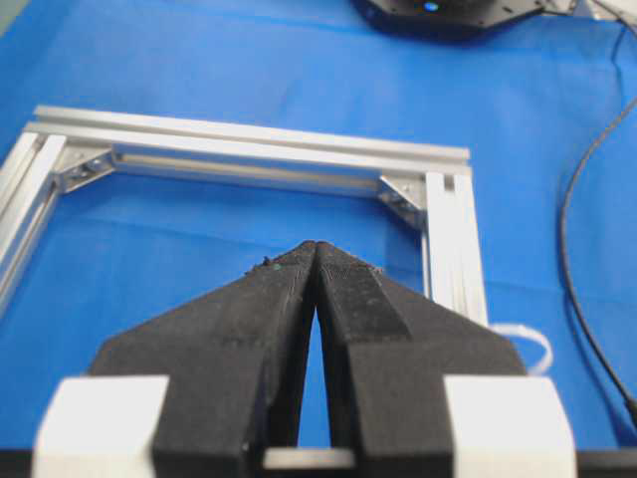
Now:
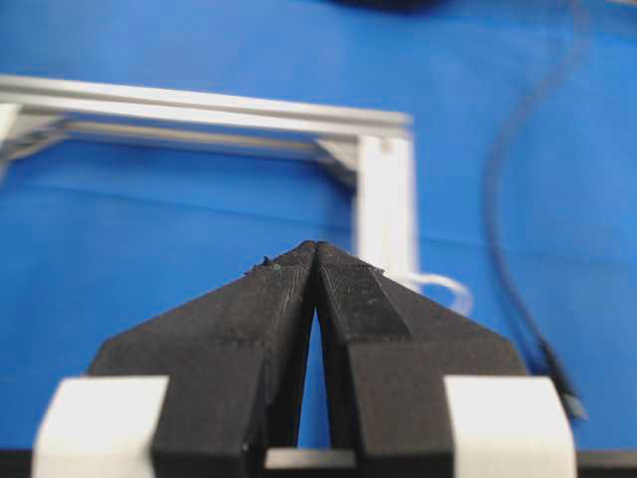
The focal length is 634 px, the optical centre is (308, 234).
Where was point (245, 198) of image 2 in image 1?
[299, 237]
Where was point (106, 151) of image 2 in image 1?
[154, 186]
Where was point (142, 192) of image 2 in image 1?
[191, 229]
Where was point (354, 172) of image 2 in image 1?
[418, 211]
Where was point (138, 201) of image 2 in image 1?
[187, 239]
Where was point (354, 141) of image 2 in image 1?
[415, 178]
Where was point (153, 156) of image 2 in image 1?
[203, 192]
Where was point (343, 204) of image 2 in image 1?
[409, 245]
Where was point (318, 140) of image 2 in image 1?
[377, 176]
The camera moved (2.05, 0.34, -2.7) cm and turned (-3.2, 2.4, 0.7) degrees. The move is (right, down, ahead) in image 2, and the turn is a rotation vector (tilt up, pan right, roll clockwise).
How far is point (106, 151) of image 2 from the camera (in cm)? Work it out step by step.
Same point in image 1: (154, 186)
Lens distortion: small
With the camera's turn undone = (154, 186) rotated by (3.2, -2.4, -0.7) degrees = (124, 152)
Disparity in x = 124 − 106 = 18 px
Pixels from centre = 124 − 308 = -184 px
Depth = (focal length × move right − pixels from centre × move ahead) / disparity = (634 × 2.05 − (-184) × (-2.7)) / 18 = (1299.7 − 496.8) / 18 = 802.9 / 18 = 44.6 cm
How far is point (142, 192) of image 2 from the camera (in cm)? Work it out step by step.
Same point in image 1: (191, 229)
Lens distortion: small
With the camera's turn undone = (191, 229) rotated by (3.2, -2.4, -0.7) degrees = (163, 195)
Disparity in x = 163 − 142 = 21 px
Pixels from centre = 163 − 308 = -145 px
Depth = (focal length × move right − pixels from centre × move ahead) / disparity = (634 × 2.05 − (-145) × (-2.7)) / 21 = (1299.7 − 391.5) / 21 = 908.2 / 21 = 43.2 cm
